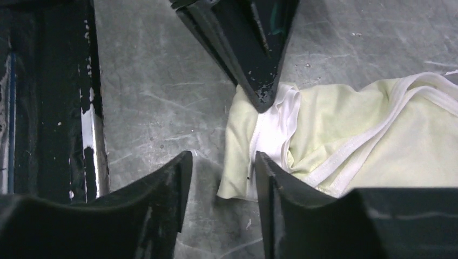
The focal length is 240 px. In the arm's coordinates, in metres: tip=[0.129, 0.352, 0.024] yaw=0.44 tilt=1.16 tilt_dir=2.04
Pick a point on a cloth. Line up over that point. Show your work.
Cloth: pixel (369, 137)
Where the gripper would land: (224, 158)
Error right in the picture ~ 0.095 m
Error up in the picture ~ 0.013 m
Picture right, in the arm's axes = (cos(yaw), sin(yaw)) = (cos(0.44), sin(0.44)) = (0.905, 0.426)
Picture up, in the arm's axes = (-sin(yaw), cos(yaw)) = (-0.426, 0.905)
Move = error right * picture right + error up * picture up = 0.095 * (0.905, 0.426) + 0.013 * (-0.426, 0.905) = (0.080, 0.052) m
Goal = tip + move = (0.129, 0.352) + (0.080, 0.052) = (0.209, 0.404) m
Distance to move = sqrt(0.080**2 + 0.052**2) = 0.095 m
Lined up already (within 0.02 m)? 0.095 >= 0.02, so no
